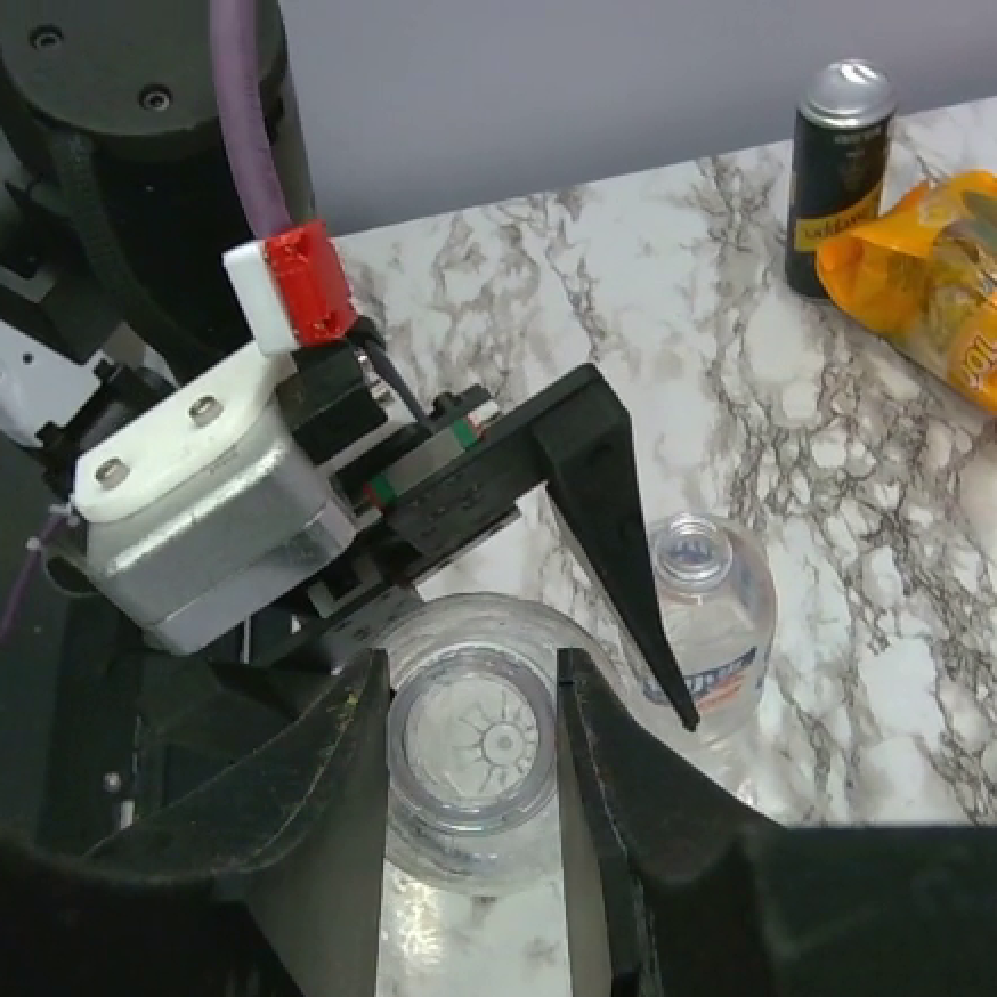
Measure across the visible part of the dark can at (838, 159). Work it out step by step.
True size ≈ 15.0 cm
Endpoints: (816, 297), (854, 60)
Size in pixels = √((854 - 816)² + (297 - 60)²) = 240 px
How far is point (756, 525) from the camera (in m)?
0.56
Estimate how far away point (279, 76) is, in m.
0.18
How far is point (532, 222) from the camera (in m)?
0.71
